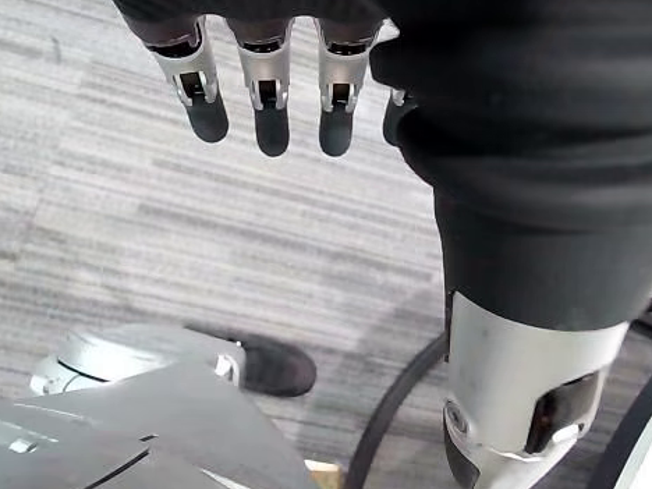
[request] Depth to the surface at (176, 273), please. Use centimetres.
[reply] 54.3 cm
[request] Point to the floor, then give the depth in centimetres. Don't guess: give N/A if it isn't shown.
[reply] (25, 185), 53.2 cm
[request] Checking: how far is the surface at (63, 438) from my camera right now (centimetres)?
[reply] 11.2 cm
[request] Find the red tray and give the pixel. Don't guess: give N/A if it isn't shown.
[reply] N/A
